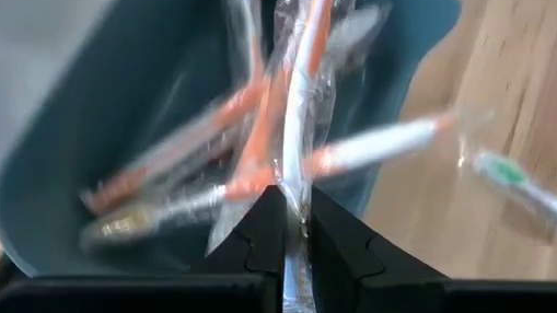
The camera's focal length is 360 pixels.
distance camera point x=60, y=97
Roughly 5.4 in.
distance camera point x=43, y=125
Roughly 5.3 in.
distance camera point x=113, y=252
Roughly 6.3 in.
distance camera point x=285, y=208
Roughly 3.5 in.
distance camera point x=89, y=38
Roughly 5.5 in.
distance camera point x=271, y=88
Roughly 6.9 in.
